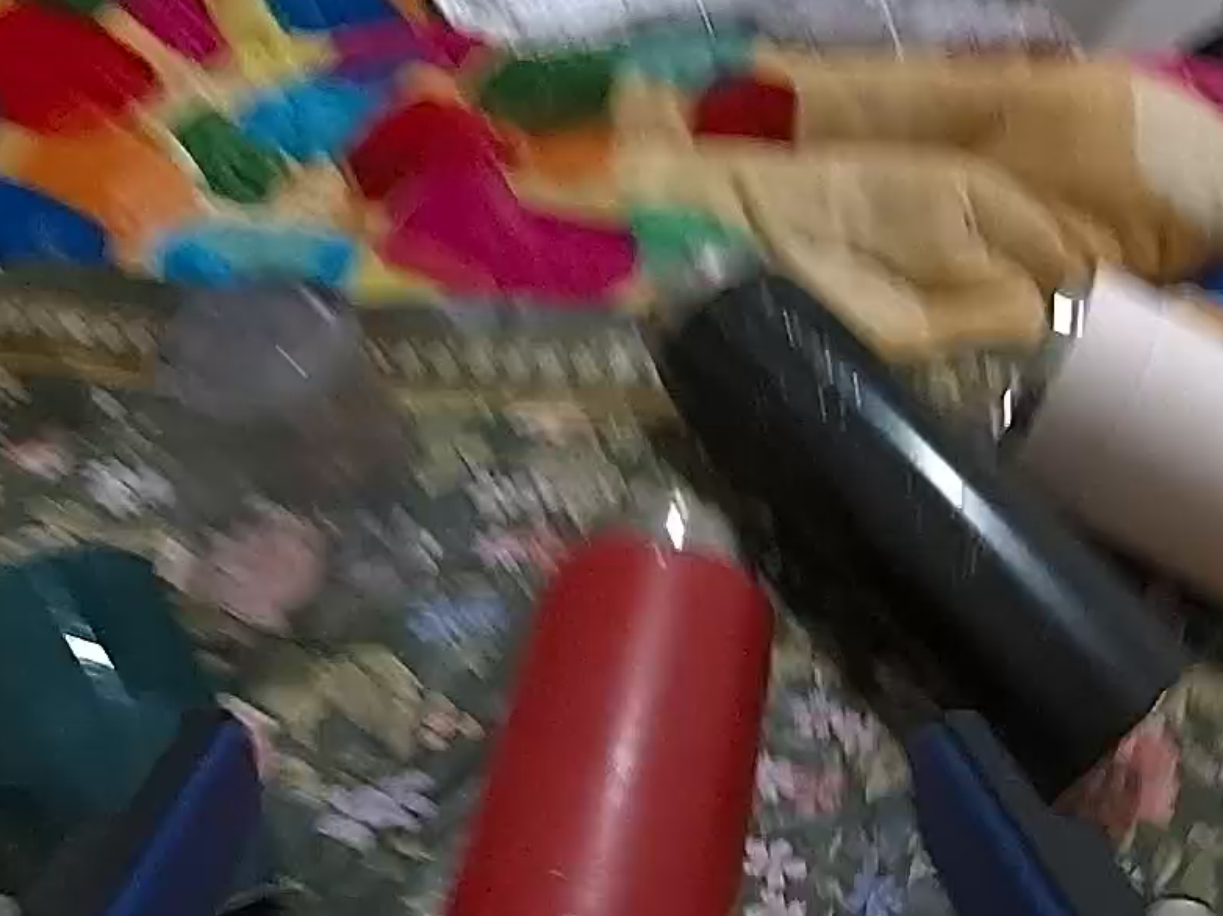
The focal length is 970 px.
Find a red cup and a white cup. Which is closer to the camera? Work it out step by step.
Red cup: pixel (621, 769), depth: about 18.0 cm
White cup: pixel (1200, 449), depth: about 25.3 cm
Comparison: 18.0 < 25.3
Closer to the camera: red cup
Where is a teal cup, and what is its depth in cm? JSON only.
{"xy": [66, 676], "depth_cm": 17.2}
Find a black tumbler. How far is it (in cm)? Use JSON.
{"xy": [910, 519], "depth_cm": 23.8}
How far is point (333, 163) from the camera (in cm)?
64.0
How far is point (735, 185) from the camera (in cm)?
62.3
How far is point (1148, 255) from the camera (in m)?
0.595
